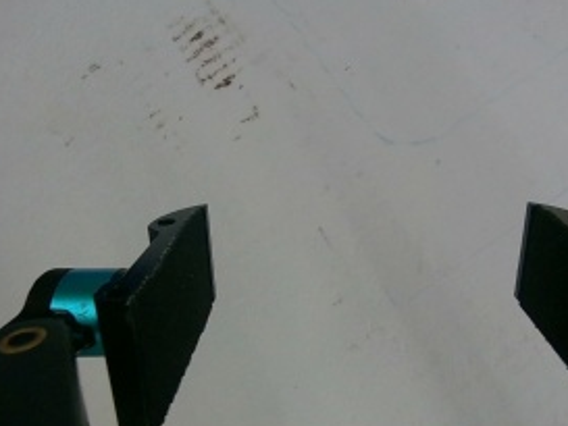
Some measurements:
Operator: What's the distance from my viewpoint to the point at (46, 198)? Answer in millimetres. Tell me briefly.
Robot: The depth of the point at (46, 198) is 323 mm.
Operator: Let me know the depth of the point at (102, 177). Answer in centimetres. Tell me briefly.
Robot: The point at (102, 177) sits 31.8 cm from the camera.
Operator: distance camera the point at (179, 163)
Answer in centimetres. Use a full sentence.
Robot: The range from the camera to the point at (179, 163) is 31.0 cm.
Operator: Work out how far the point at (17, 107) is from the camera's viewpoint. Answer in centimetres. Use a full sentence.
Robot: The point at (17, 107) lies at roughly 34.6 cm from the camera.
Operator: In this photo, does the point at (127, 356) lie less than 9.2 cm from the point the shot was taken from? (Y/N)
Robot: Y.
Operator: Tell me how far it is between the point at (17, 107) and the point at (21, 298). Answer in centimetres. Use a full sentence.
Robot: A straight line from the point at (17, 107) to the point at (21, 298) would be 14.2 cm long.
